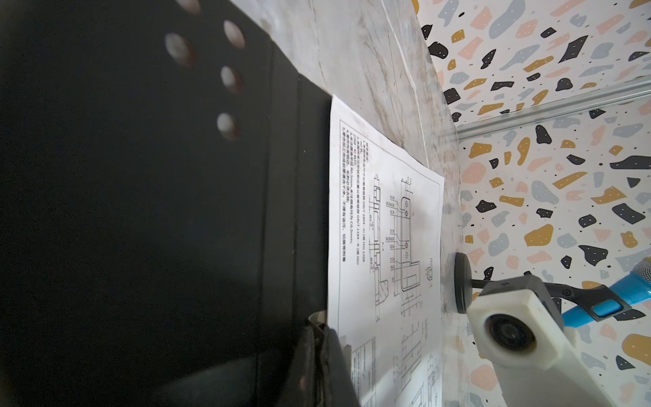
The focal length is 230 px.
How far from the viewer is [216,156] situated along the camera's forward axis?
70 millimetres

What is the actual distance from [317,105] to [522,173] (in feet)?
2.281

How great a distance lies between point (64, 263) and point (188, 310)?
28 mm

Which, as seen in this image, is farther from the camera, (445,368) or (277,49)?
(445,368)

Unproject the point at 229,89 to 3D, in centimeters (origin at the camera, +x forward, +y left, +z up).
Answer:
(7.3, 3.0, 3.8)

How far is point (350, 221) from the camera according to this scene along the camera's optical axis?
0.129 meters

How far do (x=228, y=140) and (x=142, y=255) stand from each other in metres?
0.039

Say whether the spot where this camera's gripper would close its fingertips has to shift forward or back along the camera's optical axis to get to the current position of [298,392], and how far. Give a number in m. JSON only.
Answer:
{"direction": "back", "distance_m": 0.033}

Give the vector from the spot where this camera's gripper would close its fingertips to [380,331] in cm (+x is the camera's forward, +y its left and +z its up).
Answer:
(5.4, -3.9, -2.0)

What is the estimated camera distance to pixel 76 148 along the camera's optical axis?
0.045m

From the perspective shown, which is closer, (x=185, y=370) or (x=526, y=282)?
(x=185, y=370)

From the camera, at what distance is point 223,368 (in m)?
0.070

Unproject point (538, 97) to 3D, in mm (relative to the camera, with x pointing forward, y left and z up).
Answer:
(520, -500, 252)

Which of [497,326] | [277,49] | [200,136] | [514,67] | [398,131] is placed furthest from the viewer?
[514,67]

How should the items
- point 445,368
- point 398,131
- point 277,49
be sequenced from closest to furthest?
point 277,49 → point 398,131 → point 445,368

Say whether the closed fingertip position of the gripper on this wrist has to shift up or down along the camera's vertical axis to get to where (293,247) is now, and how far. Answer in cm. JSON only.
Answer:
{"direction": "up", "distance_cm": 3.8}

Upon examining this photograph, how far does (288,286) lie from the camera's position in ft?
0.299

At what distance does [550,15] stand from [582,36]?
9.0 centimetres

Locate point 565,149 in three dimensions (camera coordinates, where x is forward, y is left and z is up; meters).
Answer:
(0.537, -0.580, 0.144)

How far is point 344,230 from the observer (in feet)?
0.404

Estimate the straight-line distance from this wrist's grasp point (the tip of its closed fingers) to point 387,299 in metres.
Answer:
0.080

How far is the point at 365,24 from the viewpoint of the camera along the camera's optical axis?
0.567 feet

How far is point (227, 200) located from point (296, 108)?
0.053m

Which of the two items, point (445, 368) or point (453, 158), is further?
point (453, 158)

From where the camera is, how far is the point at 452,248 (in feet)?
1.420

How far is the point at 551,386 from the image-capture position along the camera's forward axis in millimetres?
114

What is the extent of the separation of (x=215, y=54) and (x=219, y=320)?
76 millimetres
